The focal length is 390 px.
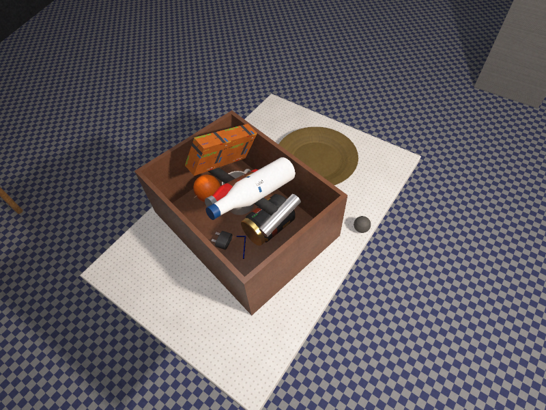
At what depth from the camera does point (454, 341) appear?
4.675ft

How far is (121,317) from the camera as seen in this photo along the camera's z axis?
5.022ft

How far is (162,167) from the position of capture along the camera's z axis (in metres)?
0.95

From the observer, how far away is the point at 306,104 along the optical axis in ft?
7.33

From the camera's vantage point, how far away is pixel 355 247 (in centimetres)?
95.9

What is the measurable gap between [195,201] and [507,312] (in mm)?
1262

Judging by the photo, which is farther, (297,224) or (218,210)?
(297,224)

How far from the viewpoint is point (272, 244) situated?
3.184ft

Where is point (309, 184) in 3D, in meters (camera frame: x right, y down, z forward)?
(0.087, -0.048, 0.923)

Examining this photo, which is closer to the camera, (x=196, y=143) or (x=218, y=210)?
(x=218, y=210)

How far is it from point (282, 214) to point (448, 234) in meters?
1.14

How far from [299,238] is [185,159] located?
1.287 ft

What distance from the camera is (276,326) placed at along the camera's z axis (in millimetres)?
852

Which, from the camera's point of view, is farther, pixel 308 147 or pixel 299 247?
pixel 308 147

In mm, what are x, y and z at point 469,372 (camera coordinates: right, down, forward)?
(693, 592, 1360)

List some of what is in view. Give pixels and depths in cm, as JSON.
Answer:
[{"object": "bottle", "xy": [254, 187], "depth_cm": 84.0}, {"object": "box", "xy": [220, 148], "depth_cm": 89.4}, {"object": "ball", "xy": [362, 224], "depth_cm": 95.3}, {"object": "plate", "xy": [323, 152], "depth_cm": 114.8}]

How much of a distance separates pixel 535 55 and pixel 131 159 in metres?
2.15

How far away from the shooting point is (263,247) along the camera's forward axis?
3.172ft
